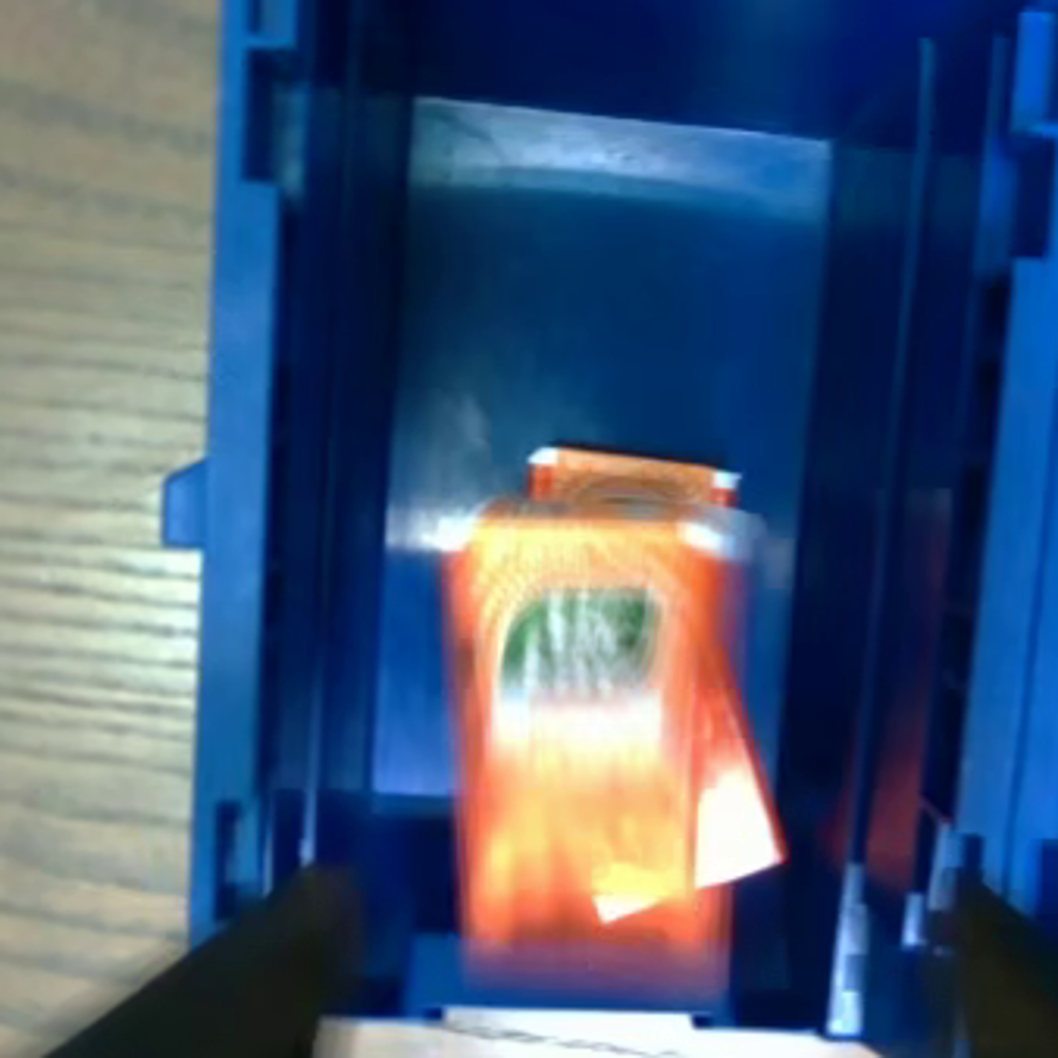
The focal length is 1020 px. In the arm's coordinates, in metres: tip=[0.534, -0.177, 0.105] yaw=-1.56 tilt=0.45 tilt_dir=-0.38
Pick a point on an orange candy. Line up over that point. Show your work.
Orange candy: pixel (593, 740)
Where the gripper would land: (579, 775)
Gap right in the picture ≈ 0.002 m
Gap up in the picture ≈ 0.006 m
Picture right, in the arm's axes = (cos(yaw), sin(yaw)) = (cos(-1.56), sin(-1.56)) = (0.011, -1.000)
Picture up, in the arm's axes = (-sin(yaw), cos(yaw)) = (1.000, 0.011)
Move = gap right × picture right + gap up × picture up = 0.002 × (0.011, -1.000) + 0.006 × (1.000, 0.011) = (0.006, -0.002) m
New position = tip + move = (0.534, -0.177) + (0.006, -0.002) = (0.540, -0.179) m
Length of the move = √(0.006² + (-0.002)²) = 0.006 m
Lined up already (within 0.02 m)? 0.006 < 0.02, so yes
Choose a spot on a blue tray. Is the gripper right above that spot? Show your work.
Blue tray: pixel (267, 458)
Where the gripper would land: (579, 775)
Gap right in the picture ≈ -0.037 m
Gap up in the picture ≈ 0.044 m
Picture right, in the arm's axes = (cos(yaw), sin(yaw)) = (cos(-1.56), sin(-1.56)) = (0.011, -1.000)
Picture up, in the arm's axes = (-sin(yaw), cos(yaw)) = (1.000, 0.011)
Move = gap right × picture right + gap up × picture up = -0.037 × (0.011, -1.000) + 0.044 × (1.000, 0.011) = (0.044, 0.037) m
New position = tip + move = (0.534, -0.177) + (0.044, 0.037) = (0.578, -0.140) m
Length of the move = √(0.044² + 0.037²) = 0.057 m
Lined up (within 0.02 m)? 0.057 ≥ 0.02, so no
